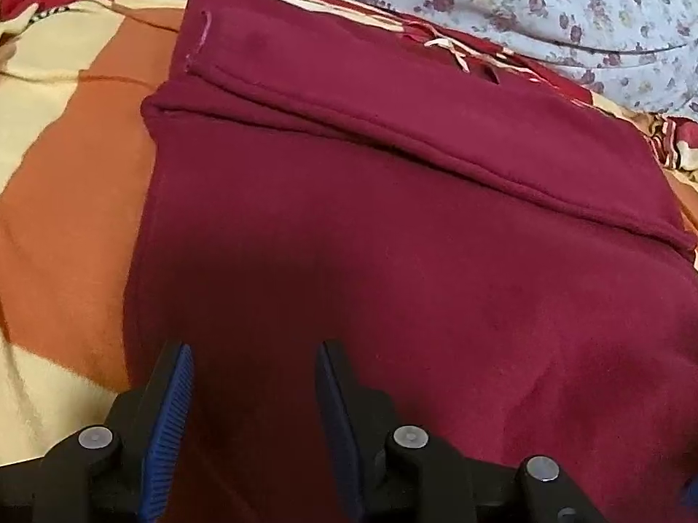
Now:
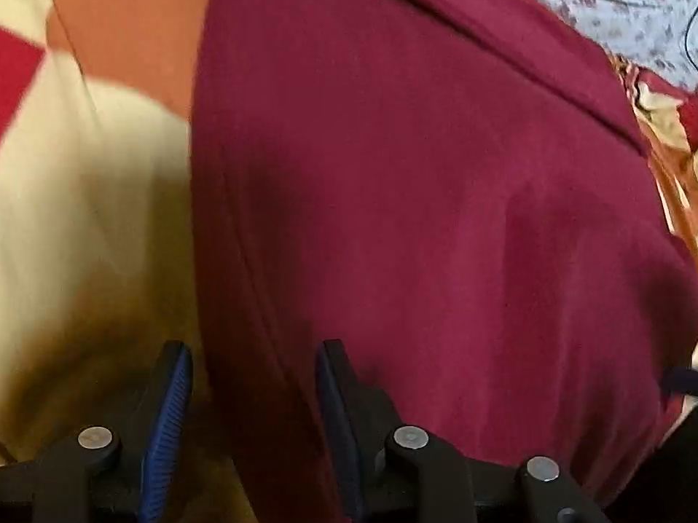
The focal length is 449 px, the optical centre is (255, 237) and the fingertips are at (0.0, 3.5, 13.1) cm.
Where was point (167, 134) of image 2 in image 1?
[96, 399]
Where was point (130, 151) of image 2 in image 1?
[61, 412]
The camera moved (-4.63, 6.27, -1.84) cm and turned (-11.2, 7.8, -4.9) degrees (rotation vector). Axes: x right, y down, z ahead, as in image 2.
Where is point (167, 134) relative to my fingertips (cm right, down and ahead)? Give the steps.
Same point in image 1: (96, 399)
Lens distortion: too large to triangulate
Depth by eye ≈ 15.5 cm
Right of the camera ≈ -3.1 cm
Down from the camera ≈ -3.7 cm
Offset = (right, down, depth) - fingertips = (-3.1, -3.7, 15.5) - (0.0, 3.5, 13.1) = (-3.1, -7.2, 2.4) cm
Between the fingers? no
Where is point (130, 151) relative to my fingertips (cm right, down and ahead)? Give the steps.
Same point in image 1: (61, 412)
Lens distortion: too large to triangulate
Depth by eye ≈ 14.8 cm
Right of the camera ≈ -4.3 cm
Down from the camera ≈ -2.9 cm
Offset = (right, down, depth) - fingertips = (-4.3, -2.9, 14.8) - (0.0, 3.5, 13.1) = (-4.3, -6.4, 1.7) cm
Between the fingers? no
